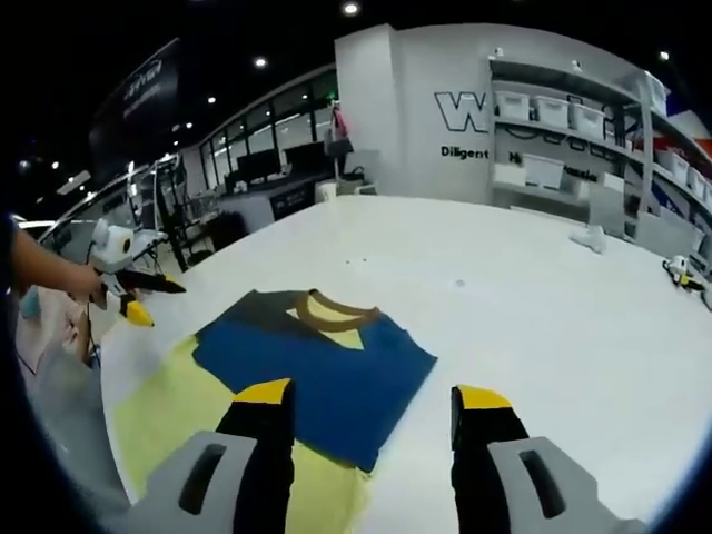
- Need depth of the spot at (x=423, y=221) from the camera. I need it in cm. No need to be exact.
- 67 centimeters from the camera.
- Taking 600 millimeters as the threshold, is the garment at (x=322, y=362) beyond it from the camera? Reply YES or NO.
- NO.
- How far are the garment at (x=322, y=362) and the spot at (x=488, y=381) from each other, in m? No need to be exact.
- About 0.19 meters apart.
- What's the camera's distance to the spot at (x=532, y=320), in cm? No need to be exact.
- That's 28 centimeters.
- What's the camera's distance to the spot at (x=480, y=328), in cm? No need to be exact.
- Somewhere near 29 centimeters.
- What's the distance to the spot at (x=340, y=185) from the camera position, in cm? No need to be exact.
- Close to 213 centimeters.
